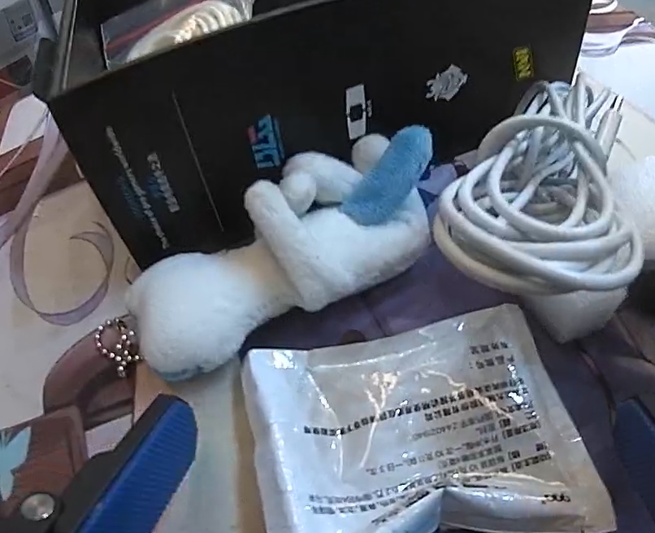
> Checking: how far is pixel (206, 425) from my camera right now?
12.8 centimetres
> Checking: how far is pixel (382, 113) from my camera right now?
14.6 centimetres
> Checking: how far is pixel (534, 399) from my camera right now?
11.5 centimetres
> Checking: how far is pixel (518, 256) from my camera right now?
8.4 centimetres
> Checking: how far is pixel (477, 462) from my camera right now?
10.9 centimetres
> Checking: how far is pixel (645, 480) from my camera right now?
8.0 centimetres
